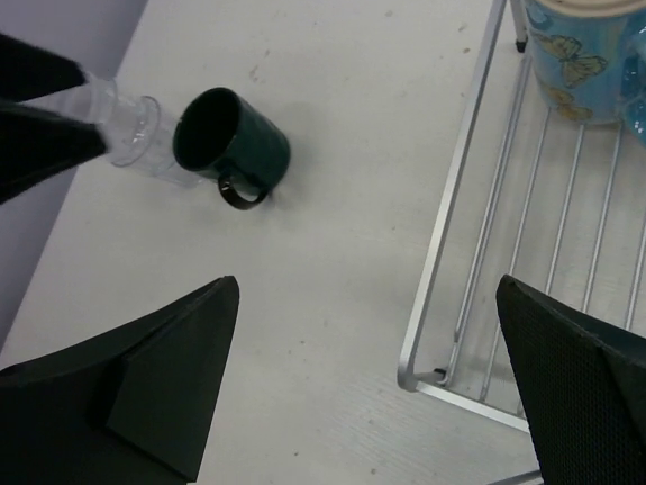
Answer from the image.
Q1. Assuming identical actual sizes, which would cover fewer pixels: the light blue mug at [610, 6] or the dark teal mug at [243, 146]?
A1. the dark teal mug

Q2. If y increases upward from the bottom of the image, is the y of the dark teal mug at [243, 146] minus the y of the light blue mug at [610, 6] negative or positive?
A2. negative

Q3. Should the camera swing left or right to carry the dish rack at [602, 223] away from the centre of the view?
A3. left

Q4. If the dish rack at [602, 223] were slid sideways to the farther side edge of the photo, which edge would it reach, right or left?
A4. left

